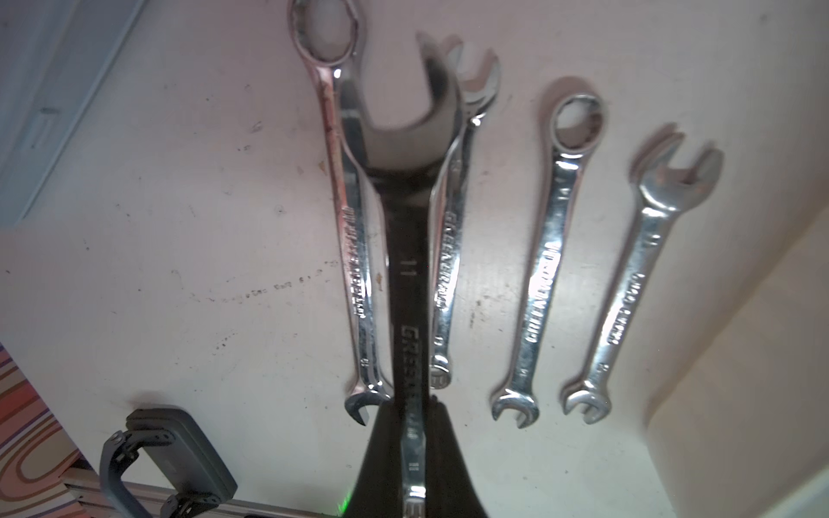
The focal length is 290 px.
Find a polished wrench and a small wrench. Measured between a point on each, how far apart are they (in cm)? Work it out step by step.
Polished wrench: pixel (479, 96), depth ~ 12.1 cm
Small wrench: pixel (672, 189), depth ~ 12.3 cm
Difference across the image ~ 9.0 cm
Depth difference = 12.3 - 12.1 = 0.2 cm
Total distance = sqrt(difference across the image**2 + depth difference**2) = sqrt(9.0**2 + 0.2**2) = 9.0 cm
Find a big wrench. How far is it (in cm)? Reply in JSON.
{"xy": [329, 72], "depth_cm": 12.5}
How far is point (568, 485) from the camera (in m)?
0.204
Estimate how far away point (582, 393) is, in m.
0.169
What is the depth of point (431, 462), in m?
0.069
